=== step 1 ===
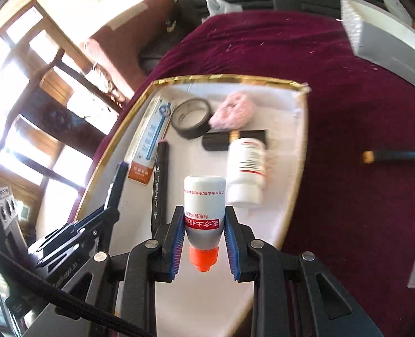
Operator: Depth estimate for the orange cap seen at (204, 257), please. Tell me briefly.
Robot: 10.4 cm or so.
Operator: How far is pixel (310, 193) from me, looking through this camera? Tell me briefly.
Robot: Maybe 14.8 cm.
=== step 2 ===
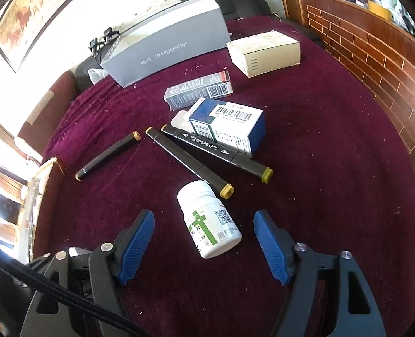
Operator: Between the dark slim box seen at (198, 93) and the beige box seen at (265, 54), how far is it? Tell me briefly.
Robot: About 11.5 cm apart.
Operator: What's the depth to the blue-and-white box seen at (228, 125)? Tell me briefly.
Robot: It's 14.7 cm away.
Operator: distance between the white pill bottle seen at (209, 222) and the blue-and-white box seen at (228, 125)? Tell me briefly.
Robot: Somewhere around 8.4 cm.
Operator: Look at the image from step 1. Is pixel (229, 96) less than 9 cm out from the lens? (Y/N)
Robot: N
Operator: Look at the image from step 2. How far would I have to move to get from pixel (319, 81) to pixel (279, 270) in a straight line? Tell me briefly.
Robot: About 24.1 cm apart.
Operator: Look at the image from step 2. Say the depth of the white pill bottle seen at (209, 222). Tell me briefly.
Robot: Its depth is about 11.4 cm.
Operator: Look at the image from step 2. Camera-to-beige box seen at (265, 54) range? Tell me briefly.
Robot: Maybe 19.6 cm.
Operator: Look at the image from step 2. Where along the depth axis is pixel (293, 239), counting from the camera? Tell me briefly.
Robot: Roughly 11.5 cm.
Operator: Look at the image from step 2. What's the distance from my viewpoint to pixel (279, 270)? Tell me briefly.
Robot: 6.6 cm, roughly.
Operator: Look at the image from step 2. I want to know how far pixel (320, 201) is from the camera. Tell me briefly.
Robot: Looks like 12.1 cm.
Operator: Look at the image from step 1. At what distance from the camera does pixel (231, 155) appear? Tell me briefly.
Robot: That's 16.0 cm.
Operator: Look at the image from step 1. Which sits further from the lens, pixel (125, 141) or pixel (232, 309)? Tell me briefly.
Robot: I'd go with pixel (125, 141).
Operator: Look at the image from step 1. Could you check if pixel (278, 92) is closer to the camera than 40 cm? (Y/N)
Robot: Y
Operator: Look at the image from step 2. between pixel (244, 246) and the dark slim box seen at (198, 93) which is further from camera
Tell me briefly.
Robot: The dark slim box seen at (198, 93), it's more distant.
